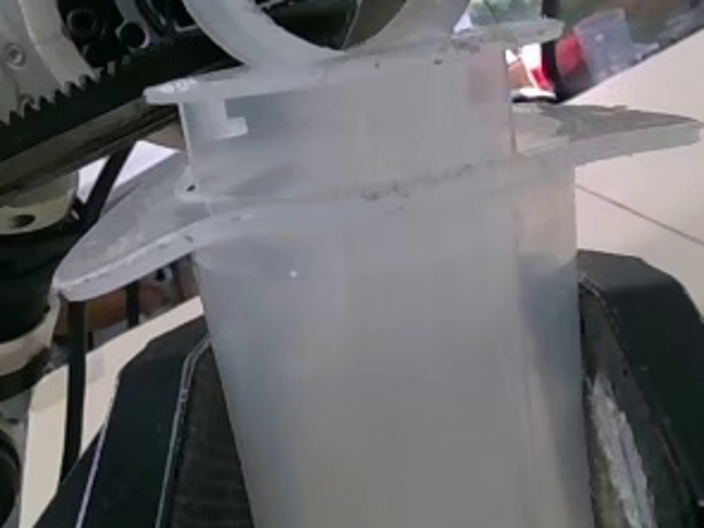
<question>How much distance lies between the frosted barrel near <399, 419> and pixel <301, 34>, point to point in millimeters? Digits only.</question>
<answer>47</answer>
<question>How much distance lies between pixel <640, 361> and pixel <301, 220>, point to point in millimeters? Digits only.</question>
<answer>28</answer>
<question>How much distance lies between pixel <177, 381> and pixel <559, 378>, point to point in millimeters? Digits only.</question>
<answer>33</answer>
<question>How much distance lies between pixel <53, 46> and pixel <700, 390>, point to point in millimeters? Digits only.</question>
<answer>142</answer>
